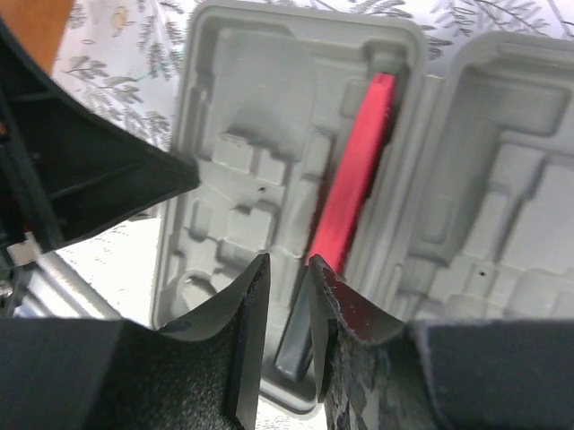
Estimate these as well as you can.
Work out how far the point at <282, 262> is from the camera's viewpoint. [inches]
It's roughly 7.6 in from the lens.
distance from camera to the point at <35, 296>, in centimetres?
About 30.2 cm from the camera.
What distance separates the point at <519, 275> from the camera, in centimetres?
Around 15.1 cm.
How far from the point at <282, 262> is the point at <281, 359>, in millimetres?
The distance is about 56 mm.
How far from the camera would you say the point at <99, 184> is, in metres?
0.168 m.
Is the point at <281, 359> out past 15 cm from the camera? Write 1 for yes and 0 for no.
1
